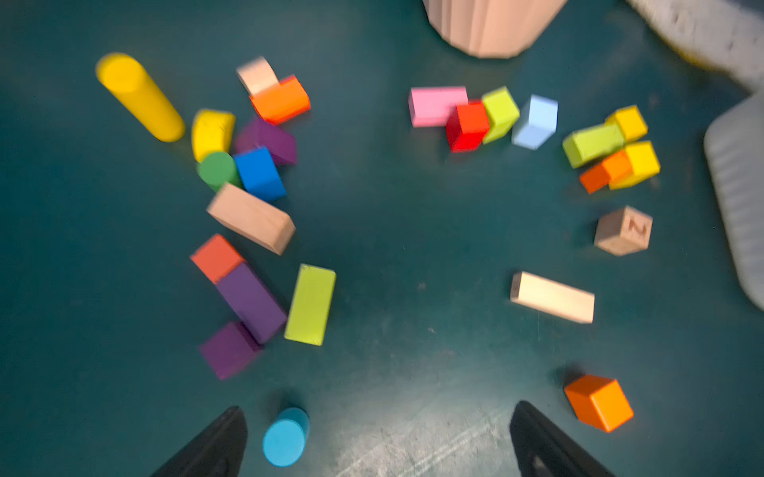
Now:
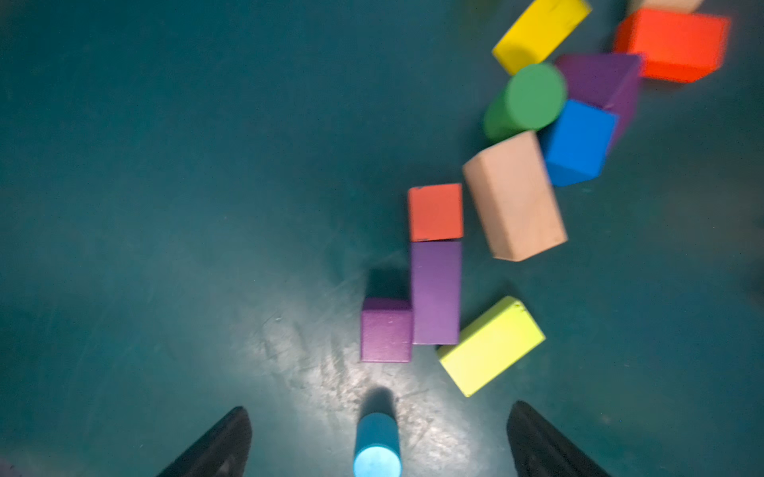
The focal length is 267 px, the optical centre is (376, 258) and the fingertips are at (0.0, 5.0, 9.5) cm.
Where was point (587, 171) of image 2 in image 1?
[273, 179]
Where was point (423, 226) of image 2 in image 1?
[213, 271]
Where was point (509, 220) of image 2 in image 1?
[250, 229]
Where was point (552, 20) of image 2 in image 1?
[210, 129]
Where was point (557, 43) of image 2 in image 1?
[225, 136]
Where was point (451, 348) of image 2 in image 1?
[286, 324]
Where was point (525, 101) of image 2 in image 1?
[211, 172]
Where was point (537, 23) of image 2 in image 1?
[205, 135]
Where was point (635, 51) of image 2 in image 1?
[261, 116]
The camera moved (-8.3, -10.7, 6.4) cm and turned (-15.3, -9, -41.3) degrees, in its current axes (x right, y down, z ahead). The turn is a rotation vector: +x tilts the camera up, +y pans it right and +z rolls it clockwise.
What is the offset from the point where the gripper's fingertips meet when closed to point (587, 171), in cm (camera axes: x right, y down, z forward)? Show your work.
Same point in image 1: (273, 179)
Lens distortion: small
Without the rotation = (273, 179) rotated by (15.3, 9, 41.3) degrees = (416, 60)
Disparity in x = 416 - 587 = -171 px
Pixels from centre = 416 - 376 = 40 px
Depth = (focal length · move right - pixels from centre · move ahead) / disparity = (267 · (-8.3) - 40 · 6.4) / (-171) = (-2216.1 - 256) / (-171) = -2472.1 / (-171) = 14.5 cm
Right of the camera ≈ 11.5 cm
Down from the camera ≈ -4.5 cm
Offset = (right, down, depth) - fingertips = (11.5, -4.5, 14.5) - (0.0, 5.0, 9.5) = (11.5, -9.5, 5.0) cm
Between the fingers? no
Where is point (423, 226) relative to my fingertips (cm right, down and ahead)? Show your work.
Same point in image 1: (213, 271)
Lens distortion: small
Without the rotation = (213, 271) rotated by (15.3, 9, 41.3) degrees = (309, 108)
Disparity in y = 108 - 226 = -118 px
Pixels from centre = 108 - 258 = -150 px
Depth = (focal length · move down - pixels from centre · move ahead) / disparity = (267 · (-10.7) - (-150) · 6.4) / (-118) = (-2856.9 - (-960)) / (-118) = -1896.9 / (-118) = 16.1 cm
Right of the camera = (x - centre x) · depth / focal length = (423 - 376) · 16.1 / 267 = 2.8 cm
Down from the camera = (y - centre y) · depth / focal length = (226 - 258) · 16.1 / 267 = -1.9 cm
Offset = (right, down, depth) - fingertips = (2.8, -1.9, 16.1) - (0.0, 5.0, 9.5) = (2.8, -6.9, 6.6) cm
Between the fingers? no
